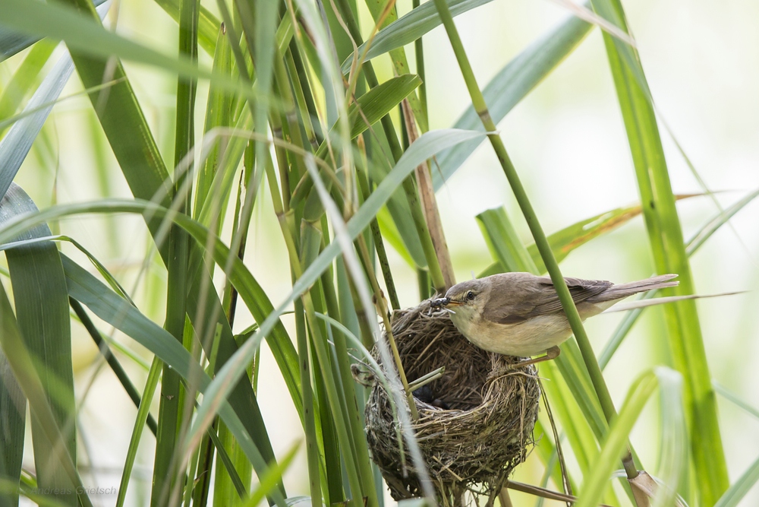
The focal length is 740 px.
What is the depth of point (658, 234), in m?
0.331
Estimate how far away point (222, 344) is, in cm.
26.7
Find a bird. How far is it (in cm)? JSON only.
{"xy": [530, 311], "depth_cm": 39.9}
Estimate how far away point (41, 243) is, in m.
0.255
